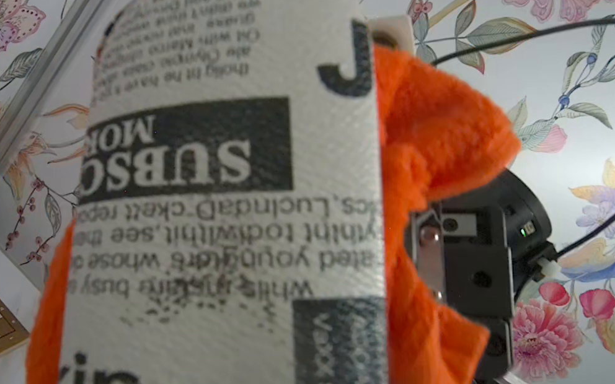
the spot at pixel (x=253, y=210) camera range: 2.5 inches
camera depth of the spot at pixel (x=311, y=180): 2.7 inches
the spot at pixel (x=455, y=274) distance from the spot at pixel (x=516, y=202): 3.6 inches
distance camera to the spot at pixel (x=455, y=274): 7.3 inches
